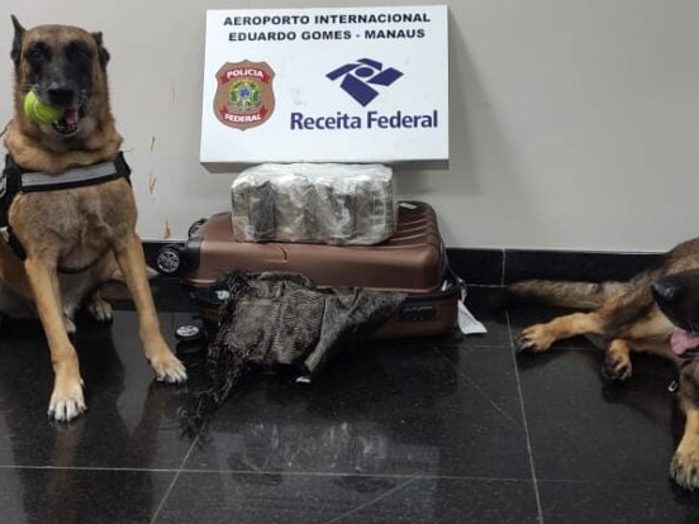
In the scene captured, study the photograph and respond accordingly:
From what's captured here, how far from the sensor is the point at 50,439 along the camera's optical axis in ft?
7.52

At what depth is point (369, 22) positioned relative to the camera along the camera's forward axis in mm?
3132

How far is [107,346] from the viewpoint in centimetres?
293

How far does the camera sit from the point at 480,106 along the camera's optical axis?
321 centimetres

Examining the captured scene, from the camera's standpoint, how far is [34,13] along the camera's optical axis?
11.1 feet

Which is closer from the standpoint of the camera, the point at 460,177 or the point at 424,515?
the point at 424,515

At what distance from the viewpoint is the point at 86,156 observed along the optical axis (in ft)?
8.40

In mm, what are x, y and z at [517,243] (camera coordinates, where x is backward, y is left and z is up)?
(-3373, -755, 83)

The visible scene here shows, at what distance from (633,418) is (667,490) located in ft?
1.28

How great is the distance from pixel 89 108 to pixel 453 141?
4.87 feet

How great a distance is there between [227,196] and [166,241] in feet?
1.17

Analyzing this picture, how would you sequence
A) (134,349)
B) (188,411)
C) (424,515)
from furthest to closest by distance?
(134,349) > (188,411) > (424,515)

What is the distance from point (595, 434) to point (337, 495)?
0.80 meters

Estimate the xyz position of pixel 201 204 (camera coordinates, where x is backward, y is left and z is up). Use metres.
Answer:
(-3.52, 0.66, 0.26)

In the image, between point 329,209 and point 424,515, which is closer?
point 424,515

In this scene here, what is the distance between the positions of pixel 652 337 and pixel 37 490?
198cm

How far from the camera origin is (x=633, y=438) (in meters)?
2.18

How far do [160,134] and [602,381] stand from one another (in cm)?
216

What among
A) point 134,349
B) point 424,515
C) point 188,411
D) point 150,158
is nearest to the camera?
point 424,515

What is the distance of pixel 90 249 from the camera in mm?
2680

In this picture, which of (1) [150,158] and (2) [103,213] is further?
(1) [150,158]

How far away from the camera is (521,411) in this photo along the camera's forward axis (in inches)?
92.4

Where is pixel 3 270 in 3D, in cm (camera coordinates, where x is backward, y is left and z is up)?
(-282, 121, -3)
